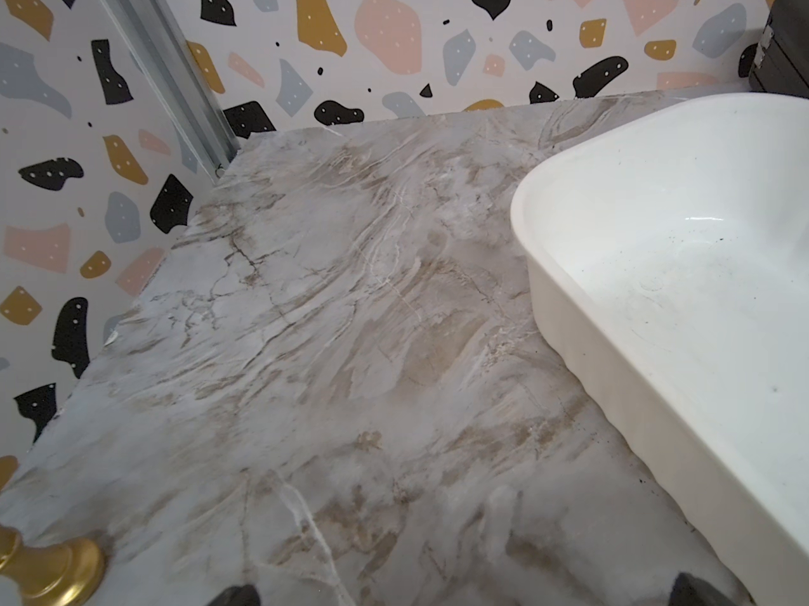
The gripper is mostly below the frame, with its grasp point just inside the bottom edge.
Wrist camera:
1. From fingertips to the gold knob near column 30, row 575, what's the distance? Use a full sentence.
The gold knob near column 30, row 575 sits 6.8 inches from the gripper's fingertips.
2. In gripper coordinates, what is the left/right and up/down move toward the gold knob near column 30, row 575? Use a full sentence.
The alignment correction needed for the gold knob near column 30, row 575 in the end effector's frame is 6.3 inches left and 1.9 inches down.
